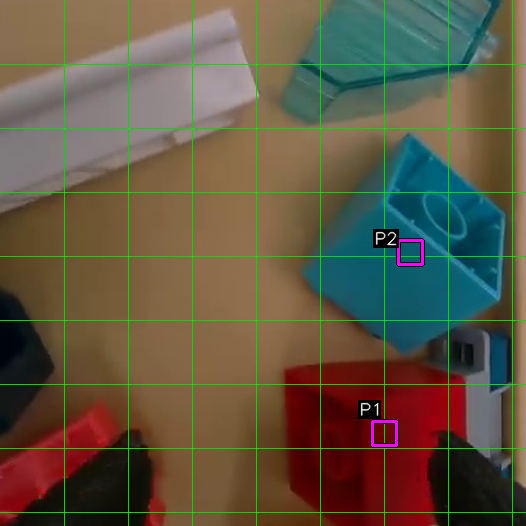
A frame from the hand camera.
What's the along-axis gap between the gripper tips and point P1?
About 0.9 centimeters along the axis.
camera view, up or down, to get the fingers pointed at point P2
Nudge it up.
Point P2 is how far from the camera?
The camera is 10.2 centimeters from point P2.
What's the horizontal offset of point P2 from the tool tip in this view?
My estimate is 2.5 centimeters right.
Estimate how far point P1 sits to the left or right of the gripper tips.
2.0 centimeters right, roughly.
